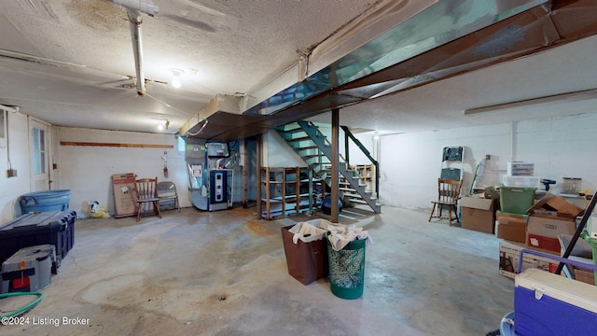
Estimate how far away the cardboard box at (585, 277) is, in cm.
189.2
